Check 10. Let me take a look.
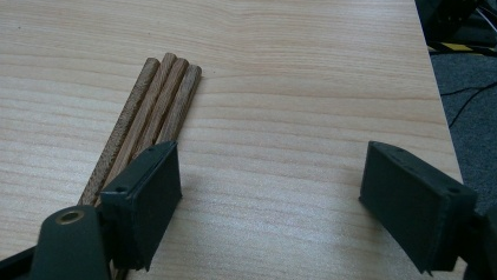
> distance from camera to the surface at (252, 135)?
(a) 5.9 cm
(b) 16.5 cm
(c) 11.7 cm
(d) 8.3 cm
c
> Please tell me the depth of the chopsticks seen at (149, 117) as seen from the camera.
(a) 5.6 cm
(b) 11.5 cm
b
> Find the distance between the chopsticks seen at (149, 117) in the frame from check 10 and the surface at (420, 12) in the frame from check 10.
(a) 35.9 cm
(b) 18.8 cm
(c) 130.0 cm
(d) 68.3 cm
c
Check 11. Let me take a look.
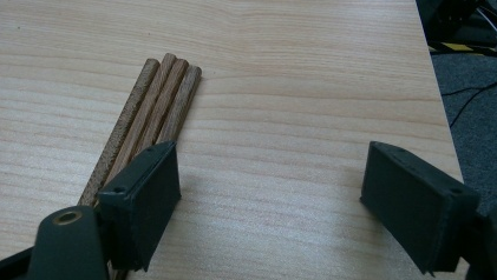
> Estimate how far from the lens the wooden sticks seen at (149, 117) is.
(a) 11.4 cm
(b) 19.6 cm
a
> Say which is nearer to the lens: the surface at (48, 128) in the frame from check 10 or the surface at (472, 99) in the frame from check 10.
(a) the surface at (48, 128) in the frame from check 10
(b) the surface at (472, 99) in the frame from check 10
a
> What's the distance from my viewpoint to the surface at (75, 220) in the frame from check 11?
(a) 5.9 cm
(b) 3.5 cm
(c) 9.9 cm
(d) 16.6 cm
a
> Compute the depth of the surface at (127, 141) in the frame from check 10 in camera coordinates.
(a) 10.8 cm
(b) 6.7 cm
a
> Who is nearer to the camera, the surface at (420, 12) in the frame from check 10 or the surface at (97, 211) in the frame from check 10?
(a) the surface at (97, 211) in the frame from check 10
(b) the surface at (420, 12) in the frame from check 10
a
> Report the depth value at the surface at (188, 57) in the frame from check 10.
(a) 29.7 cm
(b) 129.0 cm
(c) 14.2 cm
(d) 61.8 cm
c
